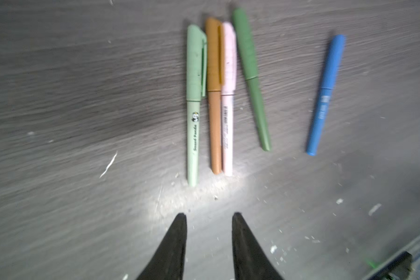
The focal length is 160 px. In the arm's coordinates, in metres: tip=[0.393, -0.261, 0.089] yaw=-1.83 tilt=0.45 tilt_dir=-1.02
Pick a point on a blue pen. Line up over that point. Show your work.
Blue pen: at (324, 97)
Spot straight below the gripper: (183, 175)
Offset right in the image ≈ 0.175 m
Offset up in the image ≈ 0.077 m
Image right, in the arm's axes = (cos(yaw), sin(yaw)) = (cos(-1.83), sin(-1.83)) = (-0.256, -0.967)
Image up, in the arm's axes = (-sin(yaw), cos(yaw)) = (0.967, -0.256)
Move = offset right · image right + offset up · image up = 0.175 · (-0.256, -0.967) + 0.077 · (0.967, -0.256) = (0.030, -0.189) m
Target = tip + move = (0.393, -0.261) + (0.030, -0.189) = (0.423, -0.450) m
Length of the move = √(0.030² + (-0.189)²) = 0.191 m
Lined up to begin with (within 0.02 m)? 0.191 ≥ 0.02, so no
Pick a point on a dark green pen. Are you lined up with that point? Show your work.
Dark green pen: at (252, 80)
Spot straight below the gripper: (183, 175)
Offset right in the image ≈ 0.070 m
Offset up in the image ≈ 0.091 m
Image right, in the arm's axes = (cos(yaw), sin(yaw)) = (cos(-1.83), sin(-1.83)) = (-0.256, -0.967)
Image up, in the arm's axes = (-sin(yaw), cos(yaw)) = (0.967, -0.256)
Move = offset right · image right + offset up · image up = 0.070 · (-0.256, -0.967) + 0.091 · (0.967, -0.256) = (0.070, -0.091) m
Target = tip + move = (0.393, -0.261) + (0.070, -0.091) = (0.463, -0.352) m
Length of the move = √(0.070² + (-0.091)²) = 0.115 m
Lined up (within 0.02 m)? 0.115 ≥ 0.02, so no
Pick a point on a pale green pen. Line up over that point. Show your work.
Pale green pen: at (193, 116)
Spot straight below the gripper: (183, 175)
Offset right in the image ≈ 0.008 m
Offset up in the image ≈ 0.058 m
Image right, in the arm's axes = (cos(yaw), sin(yaw)) = (cos(-1.83), sin(-1.83)) = (-0.256, -0.967)
Image up, in the arm's axes = (-sin(yaw), cos(yaw)) = (0.967, -0.256)
Move = offset right · image right + offset up · image up = 0.008 · (-0.256, -0.967) + 0.058 · (0.967, -0.256) = (0.054, -0.023) m
Target = tip + move = (0.393, -0.261) + (0.054, -0.023) = (0.447, -0.284) m
Length of the move = √(0.054² + (-0.023)²) = 0.059 m
Lined up to begin with (within 0.02 m)? 0.059 ≥ 0.02, so no
